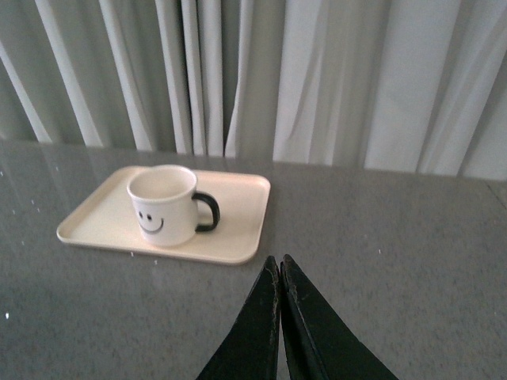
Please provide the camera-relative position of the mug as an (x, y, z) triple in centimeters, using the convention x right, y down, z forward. [-11.5, -1.8, 47.4]
